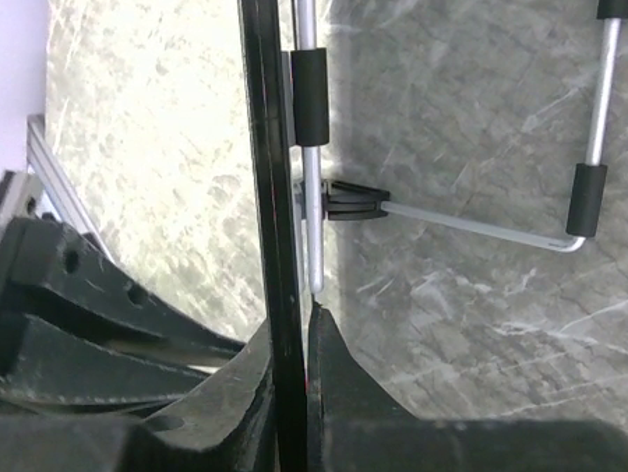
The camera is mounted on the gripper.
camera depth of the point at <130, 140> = 49.7cm
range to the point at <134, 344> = 19.2cm
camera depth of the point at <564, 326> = 21.9cm
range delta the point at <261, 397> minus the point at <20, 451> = 5.5cm
